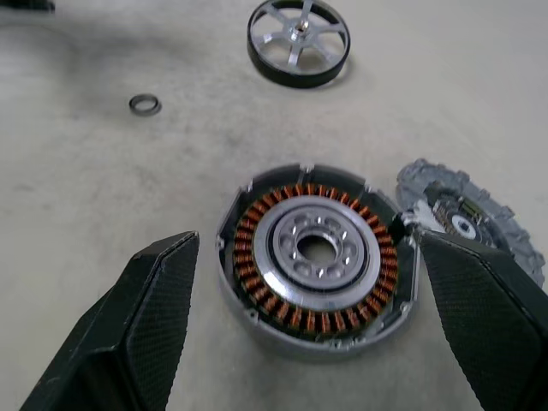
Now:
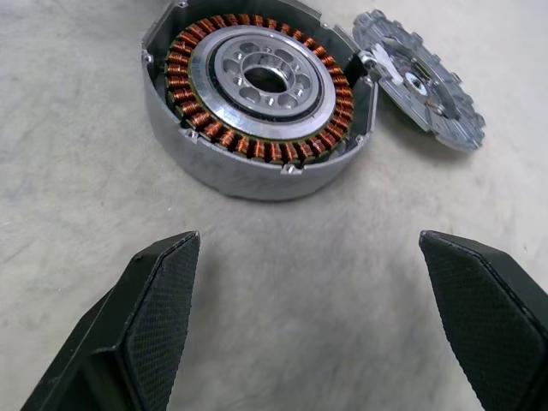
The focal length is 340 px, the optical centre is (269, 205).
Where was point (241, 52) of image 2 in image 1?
[295, 226]
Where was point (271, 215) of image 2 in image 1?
[323, 373]
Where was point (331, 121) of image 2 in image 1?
[377, 285]
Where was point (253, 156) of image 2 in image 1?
[305, 329]
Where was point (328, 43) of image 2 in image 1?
[372, 202]
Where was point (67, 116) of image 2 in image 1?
hidden
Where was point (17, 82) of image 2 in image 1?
[123, 255]
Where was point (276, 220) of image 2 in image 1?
[328, 378]
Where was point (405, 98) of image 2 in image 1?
hidden
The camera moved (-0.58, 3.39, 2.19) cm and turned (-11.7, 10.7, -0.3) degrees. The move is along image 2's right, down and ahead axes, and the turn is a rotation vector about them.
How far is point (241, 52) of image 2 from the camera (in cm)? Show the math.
Match in image 1: (295, 226)
Lens distortion: small
With the camera's turn undone = (295, 226) rotated by (11.7, -10.7, 0.3) degrees = (231, 156)
Disparity in y = 156 - 52 = 104 px
Pixels from centre = 156 - 205 = -49 px
Depth = (focal length * move down - pixels from centre * move ahead) / disparity = (340 * 3.39 - (-49) * 2.19) / 104 = (1152.6 - (-107.31)) / 104 = 1259.91 / 104 = 12.1 cm
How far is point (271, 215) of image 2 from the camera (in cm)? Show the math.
Match in image 1: (323, 373)
Lens distortion: small
With the camera's turn undone = (323, 373) rotated by (11.7, -10.7, 0.3) degrees = (257, 292)
Disparity in y = 292 - 215 = 77 px
Pixels from centre = 292 - 205 = 87 px
Depth = (focal length * move down - pixels from centre * move ahead) / disparity = (340 * 3.39 - 87 * 2.19) / 77 = (1152.6 - 190.53) / 77 = 962.07 / 77 = 12.5 cm
